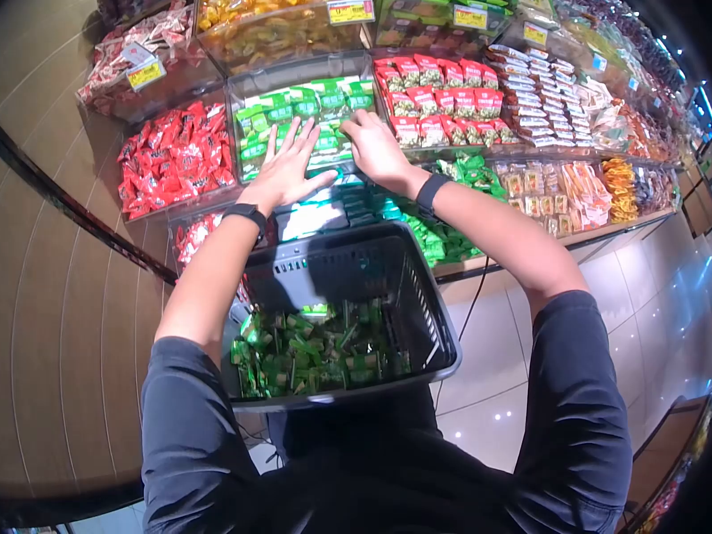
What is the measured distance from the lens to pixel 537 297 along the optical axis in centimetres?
24.4

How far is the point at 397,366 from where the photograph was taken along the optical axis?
1.888ft

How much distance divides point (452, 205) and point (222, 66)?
51.2 cm

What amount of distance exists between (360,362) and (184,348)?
415 mm

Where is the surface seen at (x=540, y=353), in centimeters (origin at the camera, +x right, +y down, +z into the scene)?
(18.4, 8.3, 21.5)

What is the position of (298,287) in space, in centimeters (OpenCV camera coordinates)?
(-13.3, 4.8, 63.0)

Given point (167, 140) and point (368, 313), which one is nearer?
point (167, 140)

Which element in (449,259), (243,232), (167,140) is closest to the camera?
(243,232)

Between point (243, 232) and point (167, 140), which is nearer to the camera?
point (243, 232)

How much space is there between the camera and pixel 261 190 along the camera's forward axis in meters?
0.378

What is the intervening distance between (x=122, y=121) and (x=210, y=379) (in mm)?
646

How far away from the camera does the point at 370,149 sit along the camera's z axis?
38.7cm

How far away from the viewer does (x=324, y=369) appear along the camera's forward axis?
0.573 meters

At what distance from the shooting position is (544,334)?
21.6 cm

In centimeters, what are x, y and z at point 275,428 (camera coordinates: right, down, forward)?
(-18.3, 38.4, 54.8)

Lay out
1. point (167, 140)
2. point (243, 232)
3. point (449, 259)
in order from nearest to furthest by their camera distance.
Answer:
point (243, 232)
point (167, 140)
point (449, 259)

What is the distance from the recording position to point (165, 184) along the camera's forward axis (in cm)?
42.8

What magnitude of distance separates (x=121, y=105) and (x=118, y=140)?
92 millimetres

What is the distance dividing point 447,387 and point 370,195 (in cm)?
90.3

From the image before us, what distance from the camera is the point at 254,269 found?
1.934 feet

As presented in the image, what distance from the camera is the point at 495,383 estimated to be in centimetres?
101.6

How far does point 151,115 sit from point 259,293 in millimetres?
523
